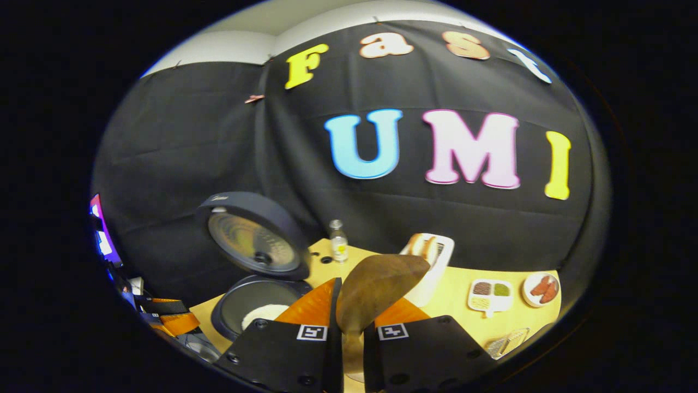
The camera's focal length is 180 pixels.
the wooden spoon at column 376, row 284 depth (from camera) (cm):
7.0
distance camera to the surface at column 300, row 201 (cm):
81.7
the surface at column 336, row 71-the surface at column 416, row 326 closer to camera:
surface at column 416, row 326
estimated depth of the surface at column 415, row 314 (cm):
7.7
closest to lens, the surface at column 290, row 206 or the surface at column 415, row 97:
surface at column 415, row 97
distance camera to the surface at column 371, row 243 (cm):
78.1
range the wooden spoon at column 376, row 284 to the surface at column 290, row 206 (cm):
82.6
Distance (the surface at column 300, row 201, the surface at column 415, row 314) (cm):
79.5
